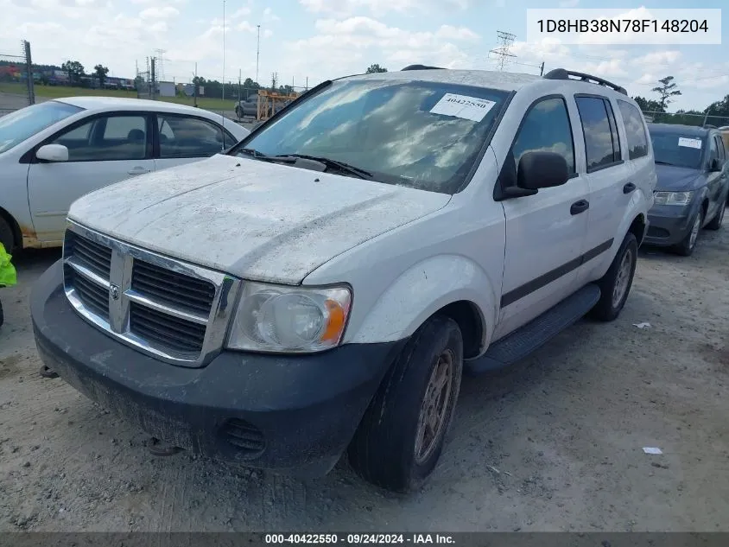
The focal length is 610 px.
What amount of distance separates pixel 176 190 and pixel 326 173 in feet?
2.50

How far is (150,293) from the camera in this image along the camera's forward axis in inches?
96.6

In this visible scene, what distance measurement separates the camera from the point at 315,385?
7.06 ft

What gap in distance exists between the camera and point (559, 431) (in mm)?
3548

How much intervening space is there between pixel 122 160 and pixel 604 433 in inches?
193

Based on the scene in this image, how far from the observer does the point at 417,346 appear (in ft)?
8.59

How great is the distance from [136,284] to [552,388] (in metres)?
2.83

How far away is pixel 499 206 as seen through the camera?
309 centimetres

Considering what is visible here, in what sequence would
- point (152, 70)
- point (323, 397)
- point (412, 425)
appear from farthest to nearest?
point (152, 70) → point (412, 425) → point (323, 397)

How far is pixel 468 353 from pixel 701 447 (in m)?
1.54

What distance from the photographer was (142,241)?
8.03ft

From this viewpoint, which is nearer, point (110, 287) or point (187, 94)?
point (110, 287)

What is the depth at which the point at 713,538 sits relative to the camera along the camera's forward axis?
2.76 metres

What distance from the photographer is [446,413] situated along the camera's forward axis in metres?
3.06

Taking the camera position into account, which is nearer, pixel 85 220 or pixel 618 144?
pixel 85 220

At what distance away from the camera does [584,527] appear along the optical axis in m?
2.75

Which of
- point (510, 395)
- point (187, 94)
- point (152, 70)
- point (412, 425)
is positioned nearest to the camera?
point (412, 425)

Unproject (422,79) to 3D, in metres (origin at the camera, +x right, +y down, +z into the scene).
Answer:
(0.36, -1.18, 3.73)

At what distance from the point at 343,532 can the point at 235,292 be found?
45.6 inches

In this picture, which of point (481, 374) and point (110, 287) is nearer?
point (110, 287)

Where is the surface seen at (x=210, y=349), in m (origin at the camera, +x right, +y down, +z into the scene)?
(-0.57, 0.28, 2.26)

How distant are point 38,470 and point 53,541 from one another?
0.51 meters

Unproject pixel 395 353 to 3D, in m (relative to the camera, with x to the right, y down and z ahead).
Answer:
(0.12, 0.32, 2.40)
